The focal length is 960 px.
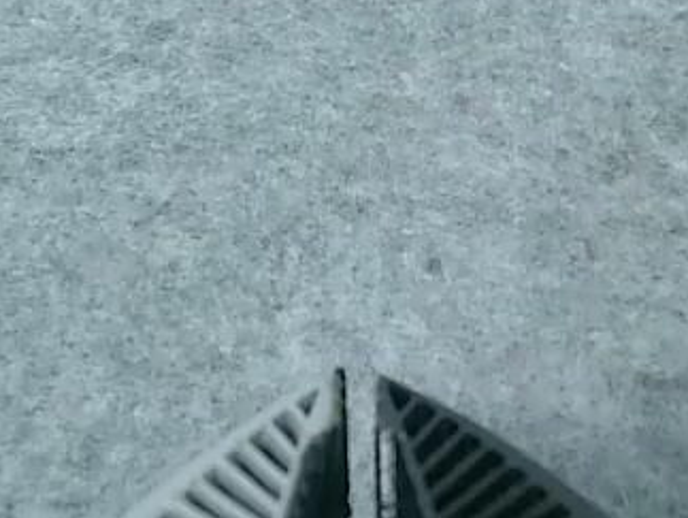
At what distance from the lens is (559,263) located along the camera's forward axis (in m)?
0.211

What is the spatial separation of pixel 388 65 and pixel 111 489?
121 mm

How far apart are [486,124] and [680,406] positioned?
82 millimetres

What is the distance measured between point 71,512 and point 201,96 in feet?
0.333

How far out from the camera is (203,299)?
0.207 metres

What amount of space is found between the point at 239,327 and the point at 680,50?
0.137m

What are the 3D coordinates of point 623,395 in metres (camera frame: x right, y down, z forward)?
(0.057, 0.028, 0.194)

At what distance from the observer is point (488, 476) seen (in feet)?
0.367

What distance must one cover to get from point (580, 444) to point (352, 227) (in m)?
0.069

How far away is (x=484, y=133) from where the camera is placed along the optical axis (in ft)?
0.756

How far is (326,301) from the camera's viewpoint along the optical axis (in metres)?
0.207

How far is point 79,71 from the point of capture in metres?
0.244

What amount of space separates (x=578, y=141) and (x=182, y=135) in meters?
0.094

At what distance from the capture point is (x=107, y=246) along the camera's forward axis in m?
0.214

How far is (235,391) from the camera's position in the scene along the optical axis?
0.196 meters

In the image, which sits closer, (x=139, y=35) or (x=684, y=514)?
(x=684, y=514)

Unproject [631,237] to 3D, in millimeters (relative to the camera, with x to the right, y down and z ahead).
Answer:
(66, -5, 215)

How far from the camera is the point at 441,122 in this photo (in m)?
0.232

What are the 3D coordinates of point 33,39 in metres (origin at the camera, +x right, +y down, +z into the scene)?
(-0.076, -0.054, 0.250)
